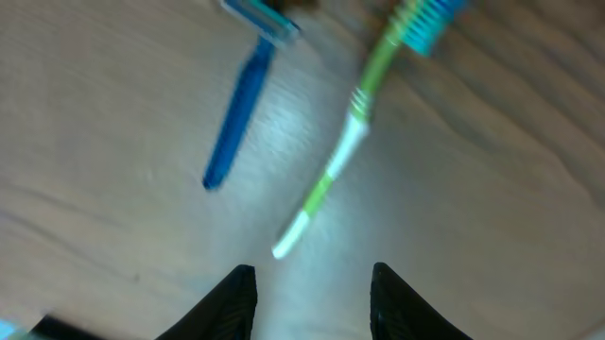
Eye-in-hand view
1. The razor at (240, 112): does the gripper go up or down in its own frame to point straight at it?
Up
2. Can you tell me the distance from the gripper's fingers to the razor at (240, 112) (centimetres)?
Approx. 10.8 centimetres
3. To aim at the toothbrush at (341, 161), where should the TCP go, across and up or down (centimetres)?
Right: 2.1 centimetres and up: 0.3 centimetres
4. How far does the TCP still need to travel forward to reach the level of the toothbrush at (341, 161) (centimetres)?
Approx. 8.1 centimetres
